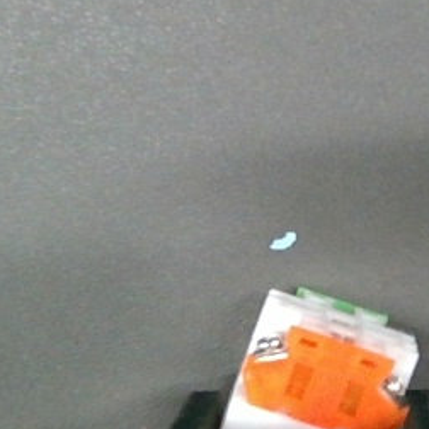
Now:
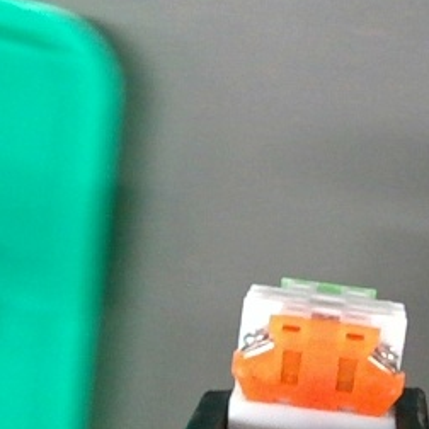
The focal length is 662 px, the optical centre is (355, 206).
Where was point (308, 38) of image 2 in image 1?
out of view
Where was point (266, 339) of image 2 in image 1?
moved
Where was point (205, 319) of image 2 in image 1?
out of view
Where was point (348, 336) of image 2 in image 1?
moved
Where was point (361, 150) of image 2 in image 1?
out of view
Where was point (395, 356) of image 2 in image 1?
moved
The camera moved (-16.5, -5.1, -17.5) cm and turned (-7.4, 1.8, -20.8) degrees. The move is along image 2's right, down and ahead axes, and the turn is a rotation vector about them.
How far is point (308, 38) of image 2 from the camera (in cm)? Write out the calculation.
In image 1: out of view, so can't triangulate
Depth by eye: about 31.2 cm
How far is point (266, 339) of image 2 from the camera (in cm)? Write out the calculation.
In image 1: it moved, so can't triangulate
Depth by eye: about 15.0 cm
